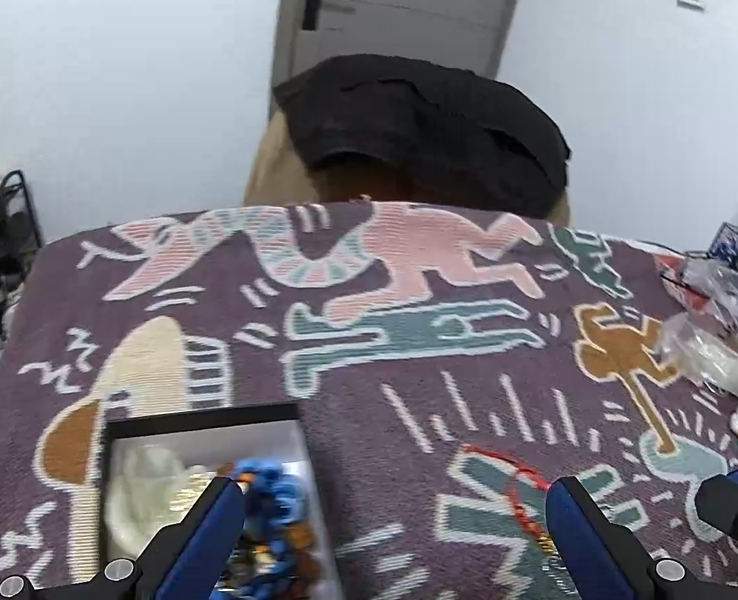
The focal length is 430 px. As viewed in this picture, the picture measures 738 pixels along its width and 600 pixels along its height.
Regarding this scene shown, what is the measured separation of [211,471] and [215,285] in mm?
190

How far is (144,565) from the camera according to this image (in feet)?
0.215

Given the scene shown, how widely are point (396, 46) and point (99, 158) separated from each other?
3.898ft

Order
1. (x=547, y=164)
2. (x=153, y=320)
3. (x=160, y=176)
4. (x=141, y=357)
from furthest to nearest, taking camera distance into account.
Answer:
(x=160, y=176) → (x=547, y=164) → (x=153, y=320) → (x=141, y=357)

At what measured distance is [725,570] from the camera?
0.184 metres

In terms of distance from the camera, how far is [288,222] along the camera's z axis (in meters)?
0.413

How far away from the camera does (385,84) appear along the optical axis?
0.586 meters

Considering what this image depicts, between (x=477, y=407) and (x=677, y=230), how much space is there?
93.4cm

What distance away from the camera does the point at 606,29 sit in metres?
0.961

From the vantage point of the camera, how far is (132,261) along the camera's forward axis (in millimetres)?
362

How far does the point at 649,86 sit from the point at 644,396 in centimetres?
101.2

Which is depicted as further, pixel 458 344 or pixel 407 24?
pixel 407 24

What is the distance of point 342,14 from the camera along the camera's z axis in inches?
50.48

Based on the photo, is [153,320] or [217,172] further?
[217,172]

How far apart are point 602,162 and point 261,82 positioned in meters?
1.174

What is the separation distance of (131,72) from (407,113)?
3.985ft

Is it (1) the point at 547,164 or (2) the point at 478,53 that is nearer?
(1) the point at 547,164

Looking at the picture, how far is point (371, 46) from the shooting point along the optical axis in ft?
4.576

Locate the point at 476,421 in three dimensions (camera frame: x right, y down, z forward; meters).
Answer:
(0.074, 0.083, 0.280)

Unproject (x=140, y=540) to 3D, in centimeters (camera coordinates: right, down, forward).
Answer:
(-10.0, 9.7, 14.1)

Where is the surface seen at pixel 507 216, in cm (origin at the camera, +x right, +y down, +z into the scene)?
(15.9, -10.1, 47.5)

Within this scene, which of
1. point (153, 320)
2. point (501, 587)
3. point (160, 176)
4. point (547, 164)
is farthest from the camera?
point (160, 176)

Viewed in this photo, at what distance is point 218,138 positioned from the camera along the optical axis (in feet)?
4.830
